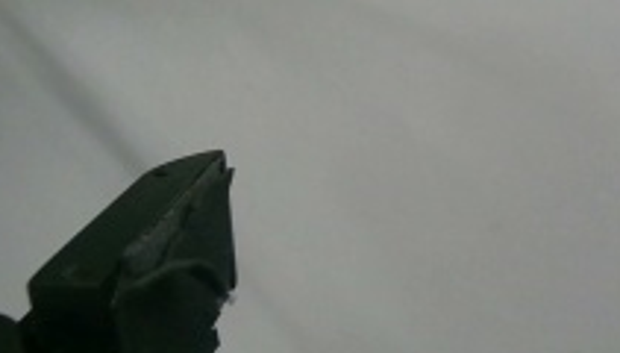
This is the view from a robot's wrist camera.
<question>How far does the surface at column 321, row 69 lie from the point of view of this shot, in mm? No need to be exact.</question>
<answer>From where the picture was taken, the surface at column 321, row 69 is about 279 mm away.</answer>
<question>Give an estimate of the distance between the surface at column 304, row 104 and the surface at column 495, row 16. (Unit: mm) No need to be exact.</question>
<answer>The distance of the surface at column 304, row 104 from the surface at column 495, row 16 is about 92 mm.</answer>
<question>How far is the surface at column 71, row 225 away from the surface at column 321, row 69, in mm? No need to be exact.</question>
<answer>Straight-line distance, the surface at column 71, row 225 to the surface at column 321, row 69: 118 mm.</answer>
